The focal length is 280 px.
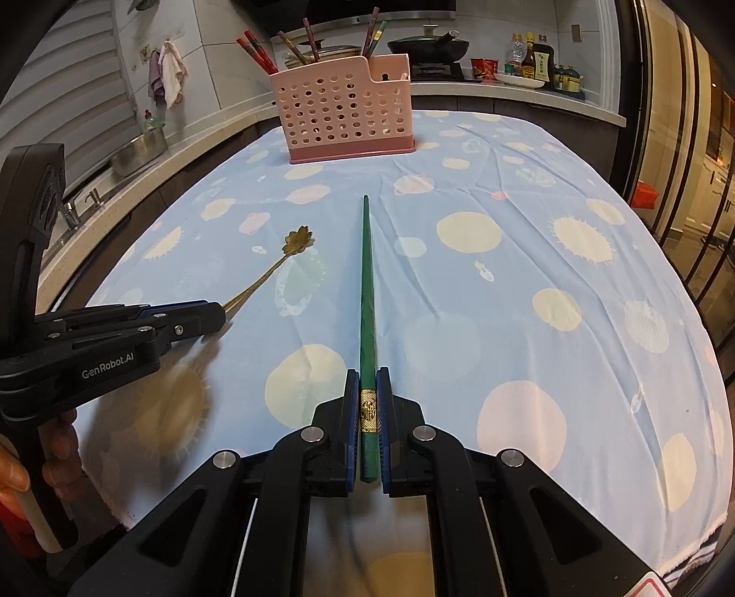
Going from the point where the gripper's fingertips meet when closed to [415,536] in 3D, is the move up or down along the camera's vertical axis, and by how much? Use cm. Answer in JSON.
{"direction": "down", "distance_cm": 5.3}

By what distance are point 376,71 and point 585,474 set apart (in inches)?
18.66

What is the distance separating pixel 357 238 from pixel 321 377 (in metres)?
0.12

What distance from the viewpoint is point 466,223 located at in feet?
0.70

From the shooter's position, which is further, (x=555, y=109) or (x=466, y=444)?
(x=555, y=109)

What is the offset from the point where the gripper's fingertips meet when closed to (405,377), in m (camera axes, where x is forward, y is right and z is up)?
(0.006, 0.016, 0.003)

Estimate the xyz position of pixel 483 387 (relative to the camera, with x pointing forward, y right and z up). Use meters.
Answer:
(0.125, 0.055, -0.038)

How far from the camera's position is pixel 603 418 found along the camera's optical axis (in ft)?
0.33

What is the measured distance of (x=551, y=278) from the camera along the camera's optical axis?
16.5 centimetres

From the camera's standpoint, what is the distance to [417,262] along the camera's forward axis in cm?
18.9

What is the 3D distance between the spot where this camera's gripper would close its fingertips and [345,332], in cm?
4.0

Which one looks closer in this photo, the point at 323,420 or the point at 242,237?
the point at 323,420

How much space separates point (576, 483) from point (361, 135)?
0.42m

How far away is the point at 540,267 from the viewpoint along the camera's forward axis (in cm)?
17.3

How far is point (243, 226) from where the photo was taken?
10.30 inches

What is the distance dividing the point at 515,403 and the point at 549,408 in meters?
0.02

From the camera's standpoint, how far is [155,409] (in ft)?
0.44

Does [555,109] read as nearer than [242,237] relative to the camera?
No

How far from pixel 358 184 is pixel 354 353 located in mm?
205

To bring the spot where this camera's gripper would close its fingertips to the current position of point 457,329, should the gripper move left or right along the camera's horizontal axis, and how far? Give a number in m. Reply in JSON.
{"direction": "right", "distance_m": 0.046}

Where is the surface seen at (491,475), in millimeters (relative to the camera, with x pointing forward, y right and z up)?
(64, 34, -46)

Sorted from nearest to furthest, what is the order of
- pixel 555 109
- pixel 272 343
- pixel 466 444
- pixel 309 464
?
pixel 309 464
pixel 466 444
pixel 272 343
pixel 555 109

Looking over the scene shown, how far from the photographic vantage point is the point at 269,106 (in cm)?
80.4

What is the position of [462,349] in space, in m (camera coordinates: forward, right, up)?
(0.141, 0.048, -0.021)

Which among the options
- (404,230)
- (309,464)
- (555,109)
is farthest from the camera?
(555,109)

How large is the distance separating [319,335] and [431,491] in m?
0.11

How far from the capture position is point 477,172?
0.28 metres
